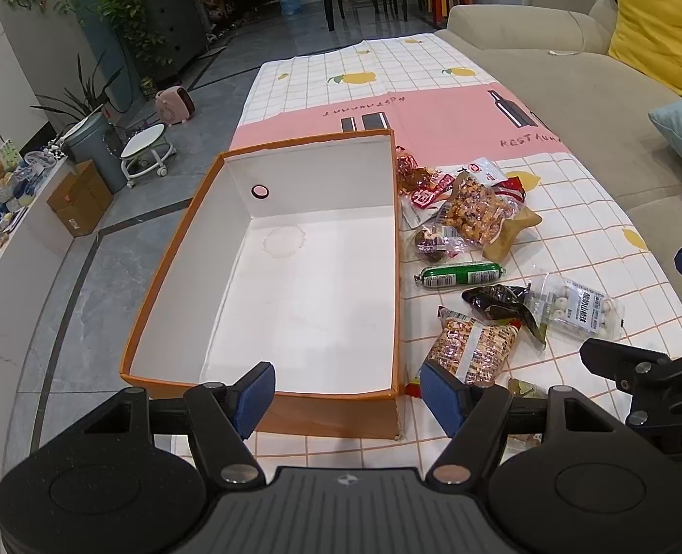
Q1. Nearer to camera: the spot at (546, 304), or the spot at (123, 236)?
a. the spot at (123, 236)
b. the spot at (546, 304)
A1. b

Q2. Which is closer to where the photo was taken from, the spot at (418, 30) or the spot at (634, 165)?
a. the spot at (634, 165)
b. the spot at (418, 30)
A2. a

Q3. How far does the camera sit from the spot at (387, 266)?
a. 76 cm
b. 38 cm
c. 151 cm
d. 301 cm
A3. b

Q4. From this vantage point, how far off is the spot at (479, 289)?
a. 32 cm
b. 21 cm
A4. a

Q5. How far is the spot at (479, 289) away from the spot at (418, 30)?
a. 273 cm
b. 411 cm
A5. a

